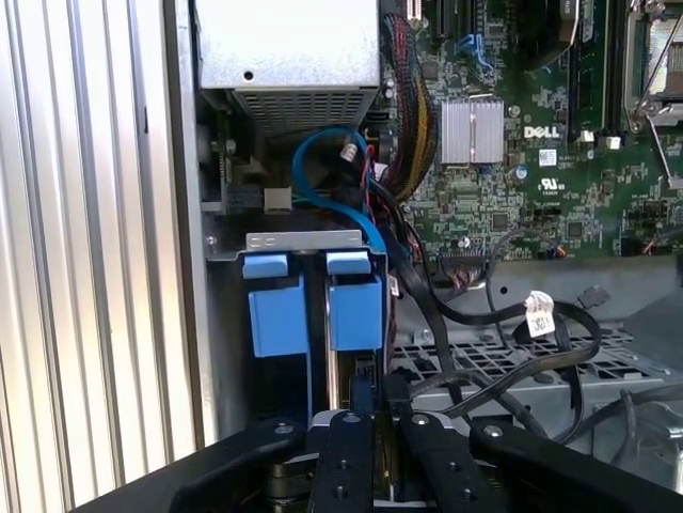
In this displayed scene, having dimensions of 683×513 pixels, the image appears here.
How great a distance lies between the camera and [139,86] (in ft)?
0.981

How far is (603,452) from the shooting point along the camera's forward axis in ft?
0.774

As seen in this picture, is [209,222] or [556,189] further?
[556,189]

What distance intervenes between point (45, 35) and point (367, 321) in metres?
0.306

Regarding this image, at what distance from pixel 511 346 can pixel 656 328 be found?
8.8 cm

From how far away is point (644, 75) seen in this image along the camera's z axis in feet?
0.977

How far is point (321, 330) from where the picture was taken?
0.177 meters

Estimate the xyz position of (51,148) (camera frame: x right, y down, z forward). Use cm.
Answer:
(-20.7, -8.1, 29.7)

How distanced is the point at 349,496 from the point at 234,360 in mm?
141

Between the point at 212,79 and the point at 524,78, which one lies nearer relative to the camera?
the point at 212,79

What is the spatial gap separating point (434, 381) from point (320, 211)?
0.384 ft

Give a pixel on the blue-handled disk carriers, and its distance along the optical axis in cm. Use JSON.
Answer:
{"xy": [281, 321], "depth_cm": 16.4}

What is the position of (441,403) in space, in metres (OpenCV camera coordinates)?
(0.057, 0.082, 0.244)

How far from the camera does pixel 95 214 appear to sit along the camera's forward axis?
0.305m

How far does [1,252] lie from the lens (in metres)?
0.302

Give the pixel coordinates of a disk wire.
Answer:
(363, 370)

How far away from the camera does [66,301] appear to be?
12.22 inches

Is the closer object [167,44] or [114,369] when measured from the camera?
[167,44]

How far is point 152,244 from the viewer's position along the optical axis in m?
0.311
